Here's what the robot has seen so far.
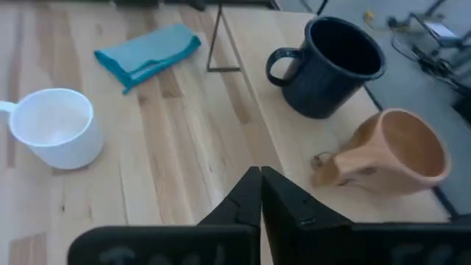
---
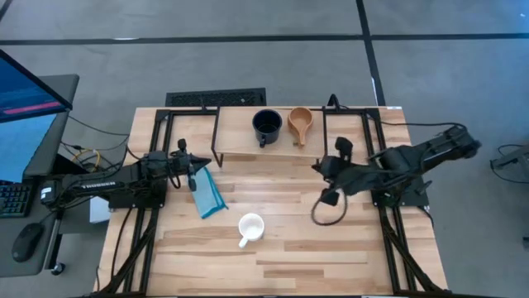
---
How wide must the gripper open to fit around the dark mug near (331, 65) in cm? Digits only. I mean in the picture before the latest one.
8.4
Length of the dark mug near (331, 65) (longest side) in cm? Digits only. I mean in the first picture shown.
12.7
